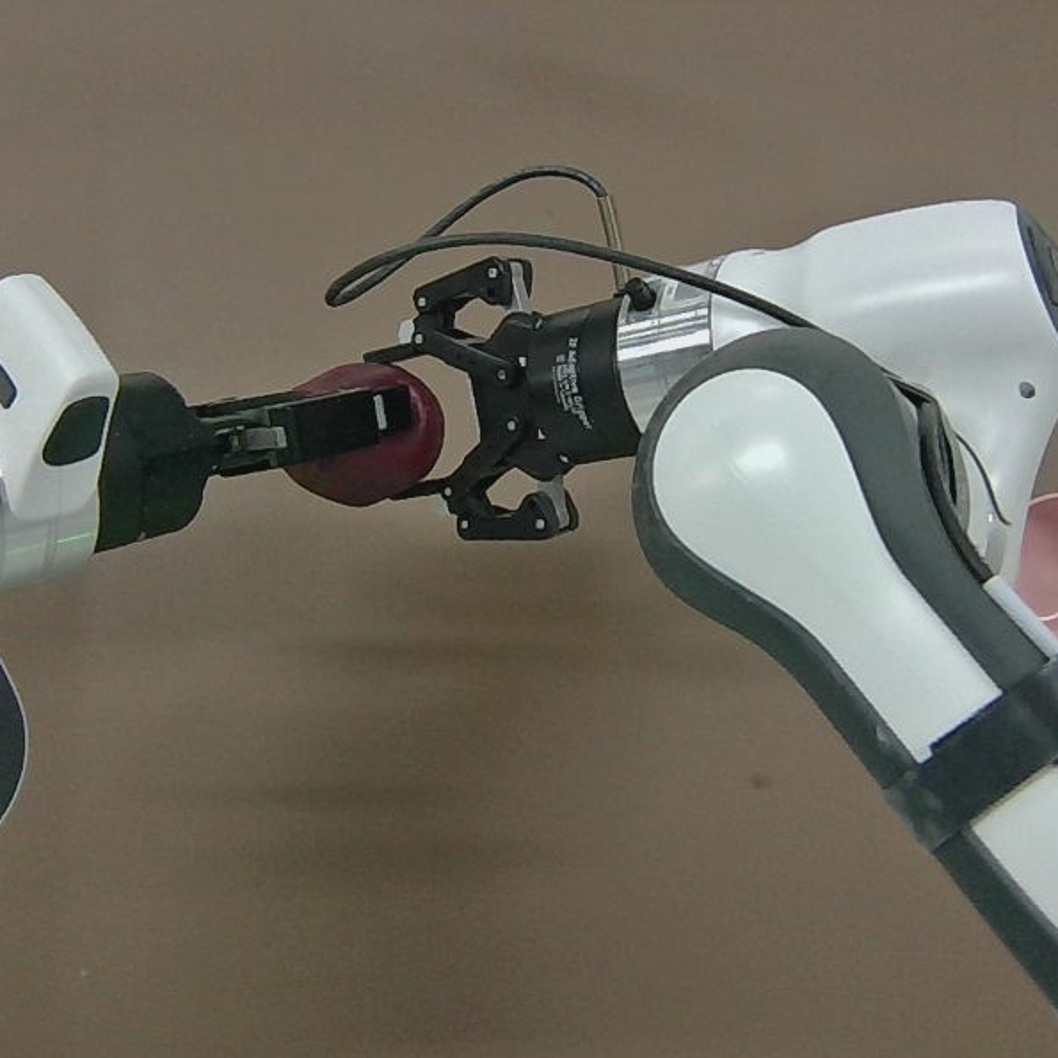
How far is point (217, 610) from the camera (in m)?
0.86
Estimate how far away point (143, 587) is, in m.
0.86
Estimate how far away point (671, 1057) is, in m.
0.82
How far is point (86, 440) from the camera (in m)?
0.47
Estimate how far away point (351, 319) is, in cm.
89.1
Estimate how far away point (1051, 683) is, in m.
0.34
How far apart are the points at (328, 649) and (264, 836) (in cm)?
13.4
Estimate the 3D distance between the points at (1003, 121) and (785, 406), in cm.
64.3
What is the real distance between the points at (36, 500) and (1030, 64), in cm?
78.6
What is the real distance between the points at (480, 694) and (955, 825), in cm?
54.3
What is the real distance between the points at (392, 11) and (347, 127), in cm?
9.5
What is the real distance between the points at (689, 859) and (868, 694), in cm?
52.9
